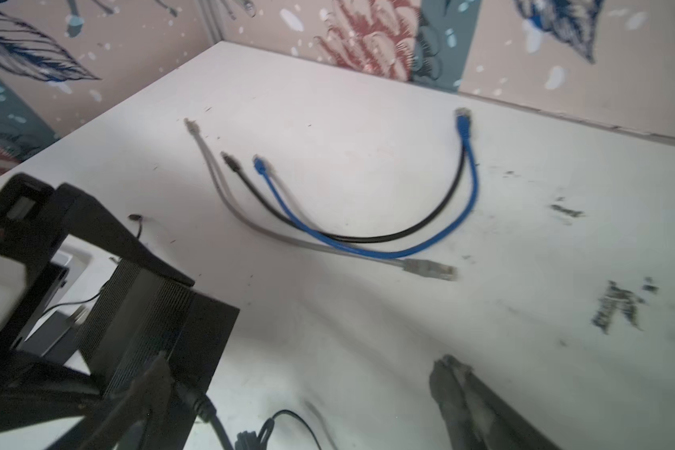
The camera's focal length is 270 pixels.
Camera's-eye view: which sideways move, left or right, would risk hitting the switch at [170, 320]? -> left
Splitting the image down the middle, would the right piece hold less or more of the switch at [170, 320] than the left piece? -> less
